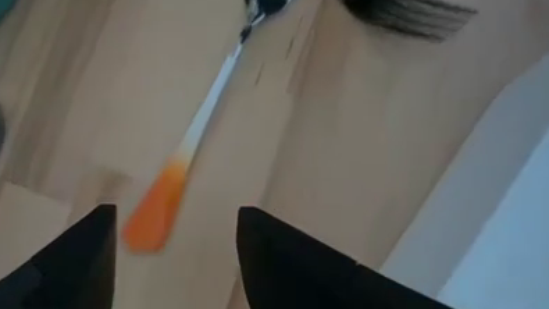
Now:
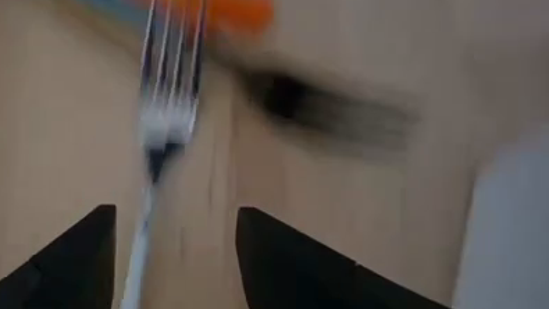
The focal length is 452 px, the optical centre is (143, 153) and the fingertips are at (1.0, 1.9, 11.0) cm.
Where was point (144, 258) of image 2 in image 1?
[228, 77]
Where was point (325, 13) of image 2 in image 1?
out of view
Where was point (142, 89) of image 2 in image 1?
out of view
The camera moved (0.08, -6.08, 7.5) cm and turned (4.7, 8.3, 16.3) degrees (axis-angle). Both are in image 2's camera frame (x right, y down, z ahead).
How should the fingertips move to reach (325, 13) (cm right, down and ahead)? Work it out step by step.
In image 1: out of view, so can't triangulate
Depth by eye ≈ 19.2 cm
Right of the camera = (x - centre x) × depth / focal length = (325 - 143) × 19.2 / 452 = 7.7 cm
Down from the camera = (y - centre y) × depth / focal length = (13 - 153) × 19.2 / 452 = -5.9 cm
From the fingertips = (right, down, depth) - fingertips = (7.7, -5.9, 19.2) - (1.0, 1.9, 11.0) = (6.7, -7.8, 8.2) cm
Would closing now pinch that exact spot? no
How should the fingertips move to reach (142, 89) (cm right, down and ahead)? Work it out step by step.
In image 1: out of view, so can't triangulate
Depth by eye ≈ 19.0 cm
Right of the camera = (x - centre x) × depth / focal length = (142 - 143) × 19.0 / 452 = 0.0 cm
Down from the camera = (y - centre y) × depth / focal length = (89 - 153) × 19.0 / 452 = -2.7 cm
From the fingertips = (right, down, depth) - fingertips = (0.0, -2.7, 19.0) - (1.0, 1.9, 11.0) = (-1.0, -4.6, 8.0) cm
Would closing now pinch that exact spot? no
